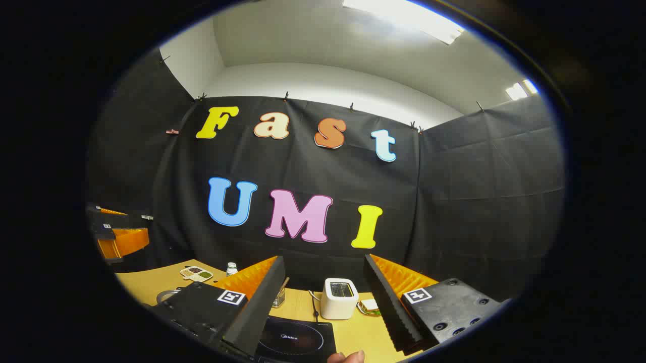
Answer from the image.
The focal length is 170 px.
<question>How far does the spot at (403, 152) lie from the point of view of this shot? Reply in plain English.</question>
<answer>Roughly 1161 millimetres.</answer>
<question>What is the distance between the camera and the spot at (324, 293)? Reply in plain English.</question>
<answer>Maybe 551 millimetres.</answer>
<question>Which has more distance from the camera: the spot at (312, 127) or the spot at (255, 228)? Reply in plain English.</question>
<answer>Farther: the spot at (312, 127)</answer>
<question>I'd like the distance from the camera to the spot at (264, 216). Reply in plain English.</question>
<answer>It's about 927 millimetres away.</answer>
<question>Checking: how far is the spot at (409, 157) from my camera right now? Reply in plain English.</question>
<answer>1155 millimetres, roughly.</answer>
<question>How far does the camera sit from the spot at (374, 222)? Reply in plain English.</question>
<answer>Roughly 1003 millimetres.</answer>
